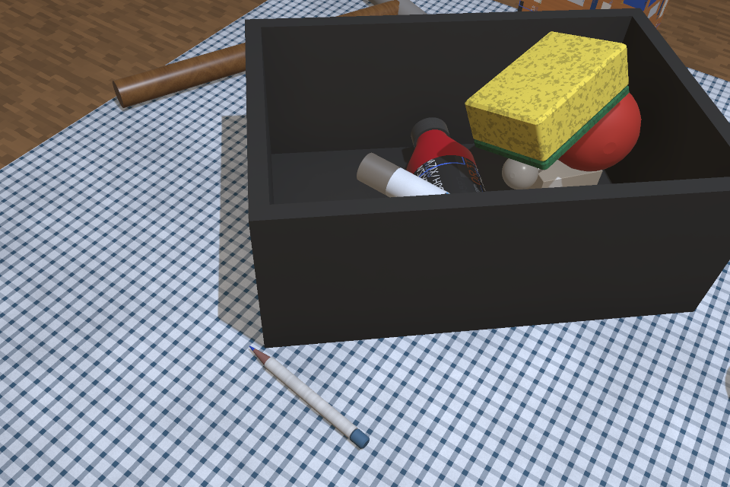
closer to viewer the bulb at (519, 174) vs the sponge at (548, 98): sponge
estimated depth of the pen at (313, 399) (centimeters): 41
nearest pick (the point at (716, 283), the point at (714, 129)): point at (714, 129)
